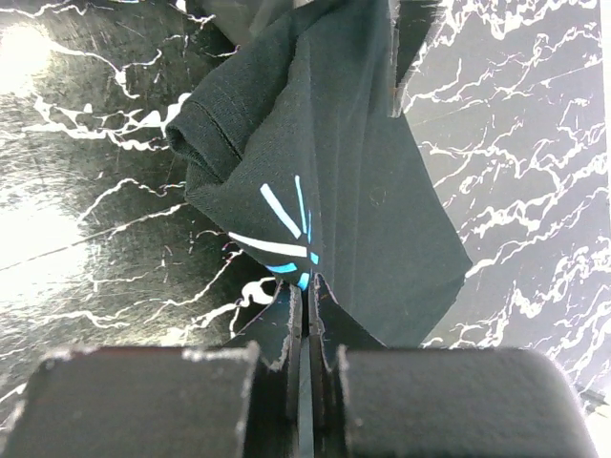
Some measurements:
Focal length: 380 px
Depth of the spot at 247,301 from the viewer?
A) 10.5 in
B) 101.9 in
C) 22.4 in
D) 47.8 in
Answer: A
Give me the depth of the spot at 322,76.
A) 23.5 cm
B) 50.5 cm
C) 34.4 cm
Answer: A
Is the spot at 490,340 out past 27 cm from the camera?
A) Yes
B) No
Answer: A
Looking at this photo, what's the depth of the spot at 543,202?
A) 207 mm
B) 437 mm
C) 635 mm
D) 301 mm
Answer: B
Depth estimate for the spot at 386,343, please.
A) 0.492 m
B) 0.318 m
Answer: B
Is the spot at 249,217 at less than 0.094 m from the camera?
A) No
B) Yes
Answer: A
